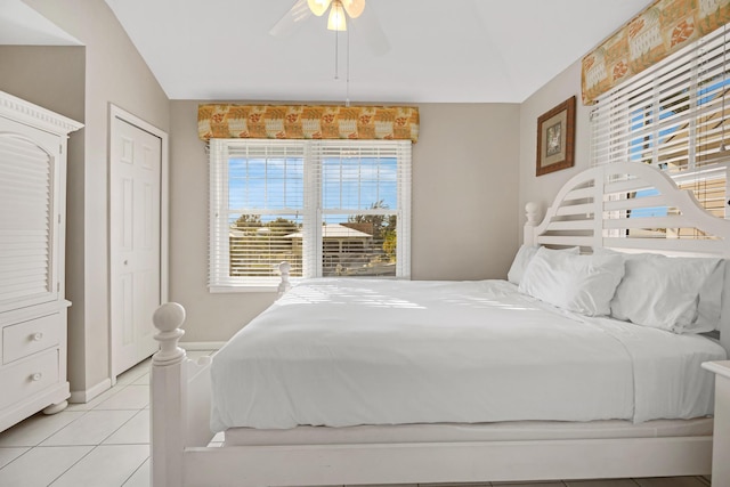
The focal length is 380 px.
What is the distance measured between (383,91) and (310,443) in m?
2.96

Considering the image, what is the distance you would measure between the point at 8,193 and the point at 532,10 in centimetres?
330

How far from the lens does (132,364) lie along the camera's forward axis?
3045 mm

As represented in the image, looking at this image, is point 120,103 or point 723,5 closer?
point 723,5

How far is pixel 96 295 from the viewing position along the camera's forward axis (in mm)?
2572

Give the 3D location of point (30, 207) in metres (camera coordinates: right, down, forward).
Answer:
(-1.88, -0.20, 2.11)

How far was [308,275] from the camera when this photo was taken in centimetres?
359

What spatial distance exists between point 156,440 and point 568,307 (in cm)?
183

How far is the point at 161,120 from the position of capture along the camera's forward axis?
11.1 feet

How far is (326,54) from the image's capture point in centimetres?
311

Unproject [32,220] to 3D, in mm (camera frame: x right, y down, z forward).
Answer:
(-1877, -129, 2123)

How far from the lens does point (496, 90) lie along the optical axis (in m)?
3.39

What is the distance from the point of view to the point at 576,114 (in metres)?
2.70

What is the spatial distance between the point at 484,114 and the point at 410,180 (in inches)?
37.0

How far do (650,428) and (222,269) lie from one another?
10.8 ft

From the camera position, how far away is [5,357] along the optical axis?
196 centimetres

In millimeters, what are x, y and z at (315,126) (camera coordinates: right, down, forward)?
(-454, -1074, 3438)

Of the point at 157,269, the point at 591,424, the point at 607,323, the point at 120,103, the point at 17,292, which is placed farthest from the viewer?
the point at 157,269

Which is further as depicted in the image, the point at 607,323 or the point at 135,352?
the point at 135,352

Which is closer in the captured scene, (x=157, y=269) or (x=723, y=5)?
(x=723, y=5)

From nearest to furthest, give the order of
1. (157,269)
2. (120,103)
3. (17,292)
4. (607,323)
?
1. (607,323)
2. (17,292)
3. (120,103)
4. (157,269)

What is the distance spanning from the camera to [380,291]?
241cm

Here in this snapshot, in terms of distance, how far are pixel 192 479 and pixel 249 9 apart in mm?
2952
